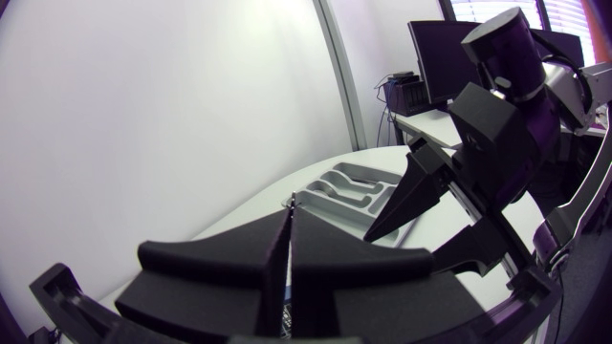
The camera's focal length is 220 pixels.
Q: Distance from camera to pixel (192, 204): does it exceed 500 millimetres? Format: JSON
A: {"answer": true}
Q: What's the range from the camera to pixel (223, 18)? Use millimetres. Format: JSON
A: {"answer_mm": 699}
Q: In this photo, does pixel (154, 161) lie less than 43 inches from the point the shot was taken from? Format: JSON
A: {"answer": true}
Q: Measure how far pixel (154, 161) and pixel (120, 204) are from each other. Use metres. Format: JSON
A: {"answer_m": 0.19}
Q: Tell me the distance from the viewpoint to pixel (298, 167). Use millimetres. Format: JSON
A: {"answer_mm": 1044}
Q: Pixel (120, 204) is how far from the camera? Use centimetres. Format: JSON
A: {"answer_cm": 51}
